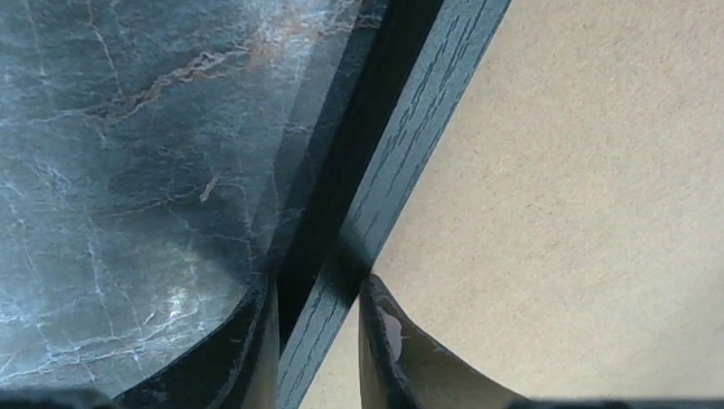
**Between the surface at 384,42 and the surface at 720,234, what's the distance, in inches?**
7.4 inches

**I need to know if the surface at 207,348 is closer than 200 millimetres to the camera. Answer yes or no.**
yes

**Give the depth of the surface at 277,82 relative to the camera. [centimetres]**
11.1 centimetres

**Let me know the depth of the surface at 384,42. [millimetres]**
113 millimetres

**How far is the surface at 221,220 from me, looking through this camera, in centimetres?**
12.8 centimetres

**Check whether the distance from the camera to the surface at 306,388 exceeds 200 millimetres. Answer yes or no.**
no

